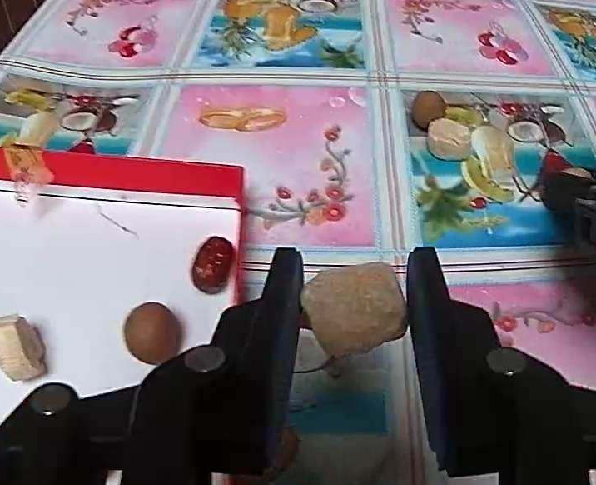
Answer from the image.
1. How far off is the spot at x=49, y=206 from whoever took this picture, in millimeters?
254 mm
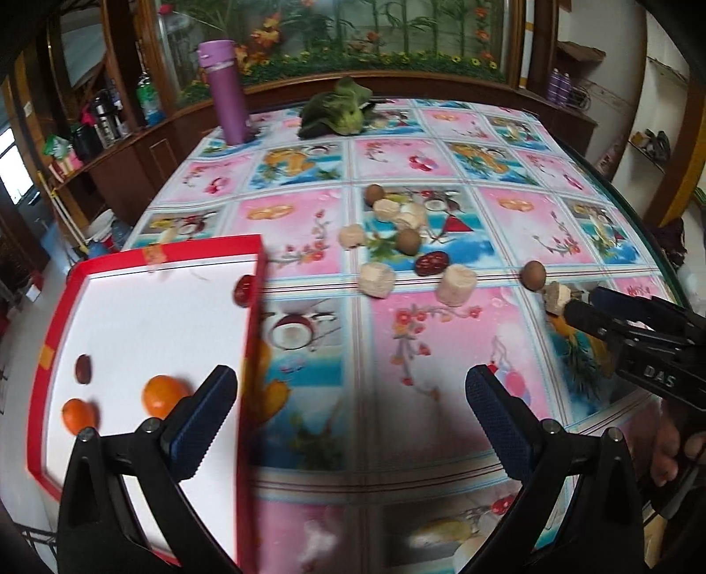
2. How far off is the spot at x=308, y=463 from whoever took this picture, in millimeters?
137 mm
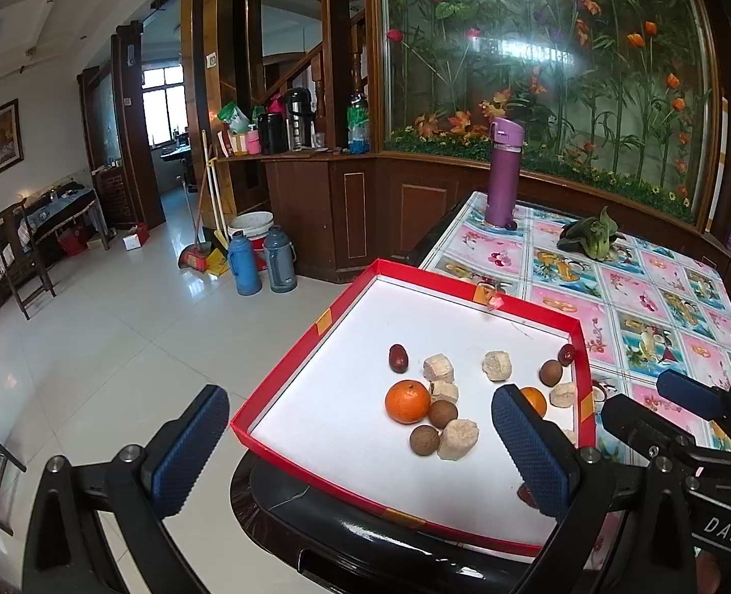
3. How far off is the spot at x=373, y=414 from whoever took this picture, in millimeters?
234 mm
